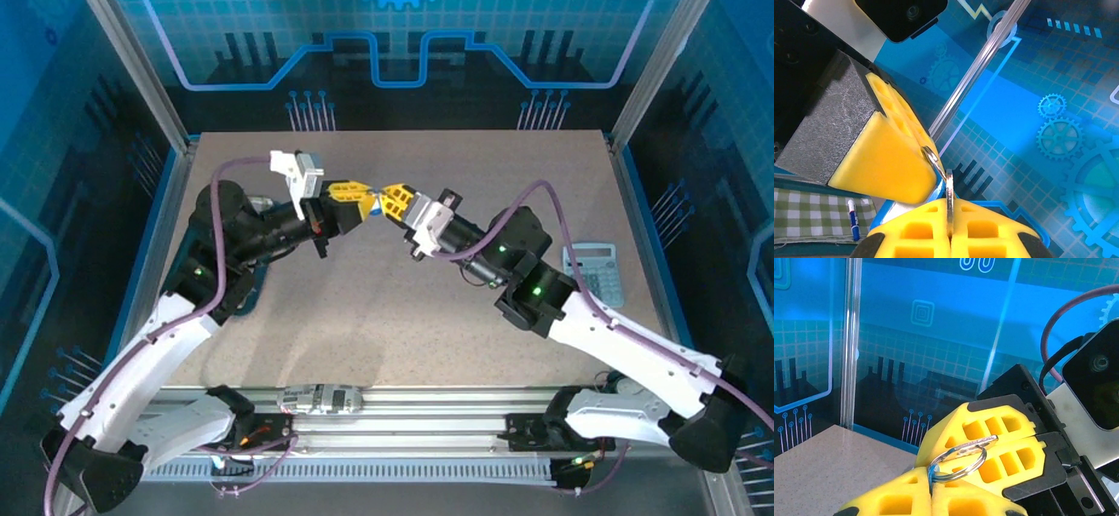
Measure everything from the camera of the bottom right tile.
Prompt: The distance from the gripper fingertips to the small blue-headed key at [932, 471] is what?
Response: 0.3 in

